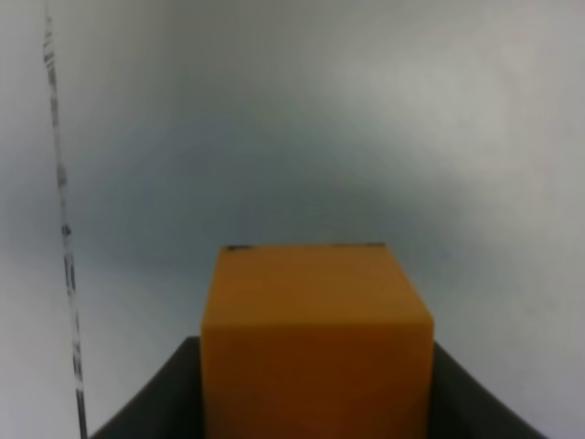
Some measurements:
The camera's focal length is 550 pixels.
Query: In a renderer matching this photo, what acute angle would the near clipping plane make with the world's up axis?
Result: 73°
